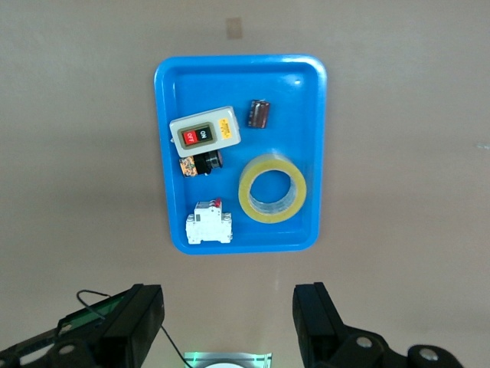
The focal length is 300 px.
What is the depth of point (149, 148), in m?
0.506
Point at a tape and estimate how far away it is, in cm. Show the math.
Location: (249, 192)
Edges: (238, 188), (306, 188)
Size in the image = 306 - 238 = 68 px
Real size ≈ 11.2 cm
Depth = focal length · real size / size in the image = 300 · 11.2 / 68 = 49.4 cm
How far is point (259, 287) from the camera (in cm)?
60.0
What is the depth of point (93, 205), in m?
0.534
